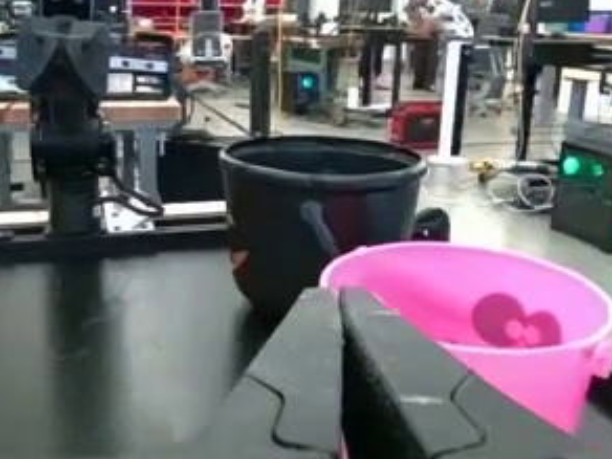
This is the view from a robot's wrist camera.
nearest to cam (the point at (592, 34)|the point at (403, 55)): point at (592, 34)
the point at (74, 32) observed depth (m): 0.52
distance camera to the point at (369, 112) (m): 5.49
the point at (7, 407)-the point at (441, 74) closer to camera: point at (7, 407)
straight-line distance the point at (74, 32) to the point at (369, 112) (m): 5.08
